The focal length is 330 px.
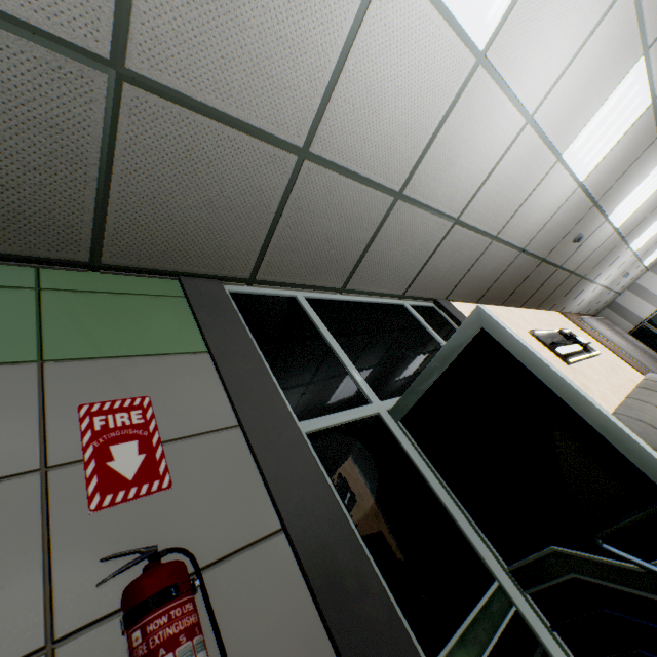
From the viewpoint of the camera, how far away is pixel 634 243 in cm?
771

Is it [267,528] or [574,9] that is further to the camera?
[574,9]

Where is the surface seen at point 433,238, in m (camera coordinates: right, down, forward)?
(1.10, -0.94, 3.43)

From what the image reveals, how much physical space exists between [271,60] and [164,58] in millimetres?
503

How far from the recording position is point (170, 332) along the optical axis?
1.85m

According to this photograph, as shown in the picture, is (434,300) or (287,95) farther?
(434,300)

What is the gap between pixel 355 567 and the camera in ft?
4.34

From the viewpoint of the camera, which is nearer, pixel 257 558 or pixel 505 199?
pixel 257 558

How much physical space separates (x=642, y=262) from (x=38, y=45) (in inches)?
524

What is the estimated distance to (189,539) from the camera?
3.80ft

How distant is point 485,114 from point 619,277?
990 cm

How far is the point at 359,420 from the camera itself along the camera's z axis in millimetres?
2074

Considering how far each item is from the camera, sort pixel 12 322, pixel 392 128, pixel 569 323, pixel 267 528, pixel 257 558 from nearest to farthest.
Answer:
1. pixel 257 558
2. pixel 267 528
3. pixel 12 322
4. pixel 392 128
5. pixel 569 323

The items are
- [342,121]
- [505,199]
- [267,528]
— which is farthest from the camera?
[505,199]

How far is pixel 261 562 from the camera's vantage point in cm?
121

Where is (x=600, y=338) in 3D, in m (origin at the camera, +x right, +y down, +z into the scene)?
(7.05, 0.25, 8.53)

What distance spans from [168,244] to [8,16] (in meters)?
1.06

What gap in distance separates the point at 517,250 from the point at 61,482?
5374mm

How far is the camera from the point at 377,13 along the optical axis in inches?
68.5

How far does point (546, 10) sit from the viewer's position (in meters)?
2.24

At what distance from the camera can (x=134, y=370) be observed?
1564 millimetres

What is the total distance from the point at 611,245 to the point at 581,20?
5994mm

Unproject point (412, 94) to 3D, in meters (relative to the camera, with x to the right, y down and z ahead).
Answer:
(0.55, -1.54, 2.17)
